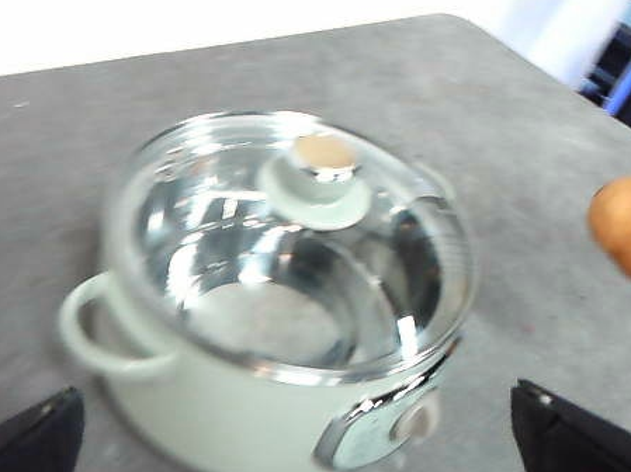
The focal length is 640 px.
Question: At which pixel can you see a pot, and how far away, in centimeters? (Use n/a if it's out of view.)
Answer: (262, 360), 33.5 cm

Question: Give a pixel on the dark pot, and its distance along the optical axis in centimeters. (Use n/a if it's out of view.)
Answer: n/a

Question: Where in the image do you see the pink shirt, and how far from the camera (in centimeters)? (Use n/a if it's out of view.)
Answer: n/a

